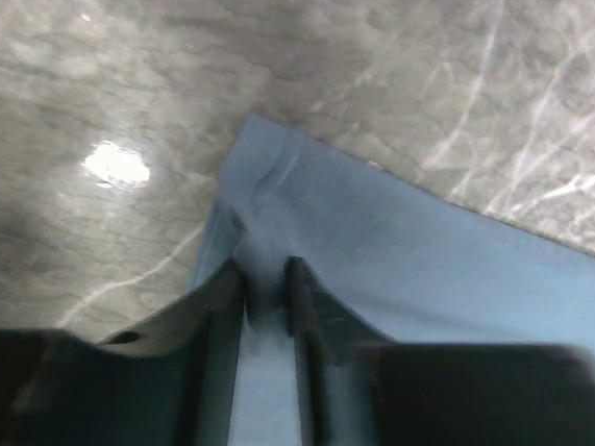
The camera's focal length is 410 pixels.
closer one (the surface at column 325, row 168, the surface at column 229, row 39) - the surface at column 229, row 39
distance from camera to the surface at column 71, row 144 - 0.137m
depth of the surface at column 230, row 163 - 0.151m
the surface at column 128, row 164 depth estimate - 0.144m
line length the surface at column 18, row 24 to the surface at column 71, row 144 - 0.038m
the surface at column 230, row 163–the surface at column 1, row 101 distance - 0.077m
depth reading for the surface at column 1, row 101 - 0.127m
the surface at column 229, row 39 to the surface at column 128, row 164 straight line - 0.056m
